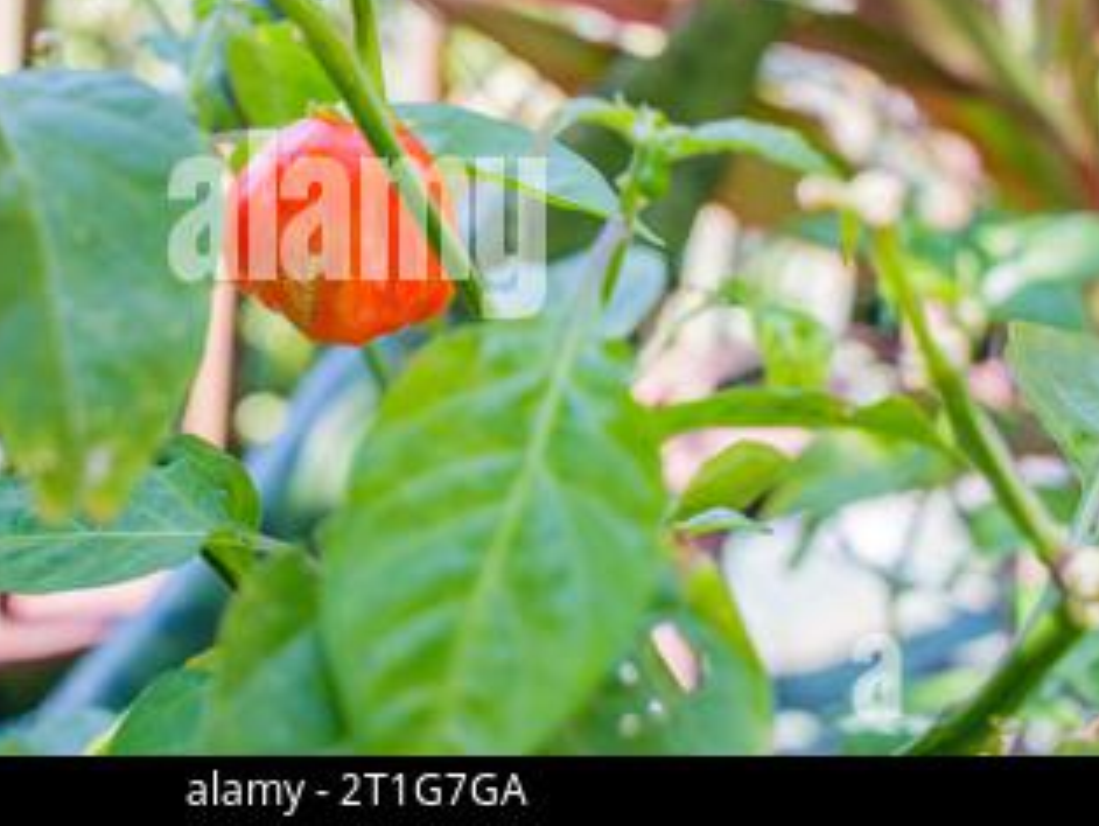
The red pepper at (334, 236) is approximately forty millimetres in width.
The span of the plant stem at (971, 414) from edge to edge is five millimetres.
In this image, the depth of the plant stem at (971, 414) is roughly four hundred ninety-seven millimetres.
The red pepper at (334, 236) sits five hundred fifty-three millimetres from the camera.
